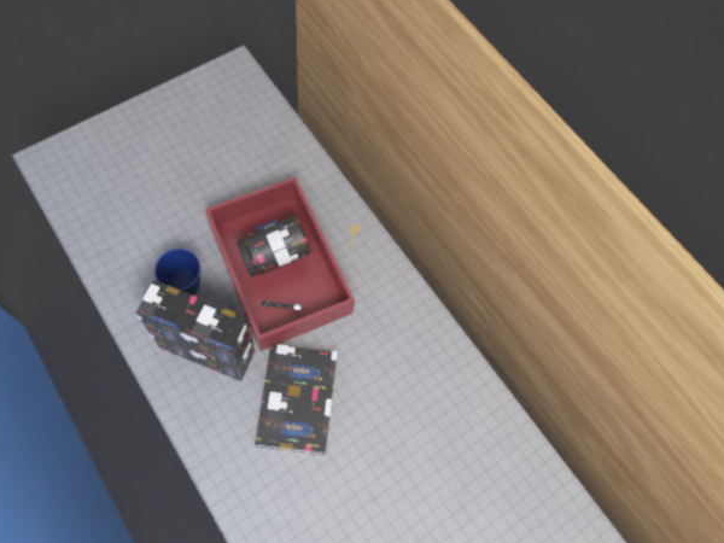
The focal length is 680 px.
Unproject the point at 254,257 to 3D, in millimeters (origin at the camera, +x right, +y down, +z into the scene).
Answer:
(-210, -27, 1320)

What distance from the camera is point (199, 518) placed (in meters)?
1.955

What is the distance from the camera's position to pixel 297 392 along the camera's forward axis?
4.254 ft

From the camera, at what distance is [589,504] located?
4.209 feet

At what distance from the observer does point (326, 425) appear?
1.277 metres

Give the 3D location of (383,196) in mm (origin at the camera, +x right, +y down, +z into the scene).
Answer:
(55, -202, 1825)

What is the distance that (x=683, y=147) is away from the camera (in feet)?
8.454

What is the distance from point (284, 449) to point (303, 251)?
376 millimetres

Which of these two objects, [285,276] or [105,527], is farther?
[105,527]

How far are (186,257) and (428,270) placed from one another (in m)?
0.710

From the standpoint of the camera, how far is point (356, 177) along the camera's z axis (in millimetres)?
1924

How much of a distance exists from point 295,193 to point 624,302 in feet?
2.261

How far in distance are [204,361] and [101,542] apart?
637 mm

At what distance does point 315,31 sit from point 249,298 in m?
0.695

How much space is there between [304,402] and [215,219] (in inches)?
16.70

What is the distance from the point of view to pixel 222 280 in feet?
4.589

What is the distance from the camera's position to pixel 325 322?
1.364 meters

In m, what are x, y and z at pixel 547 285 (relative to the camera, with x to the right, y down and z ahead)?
(0.358, 0.026, 1.341)

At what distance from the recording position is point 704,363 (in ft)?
3.497
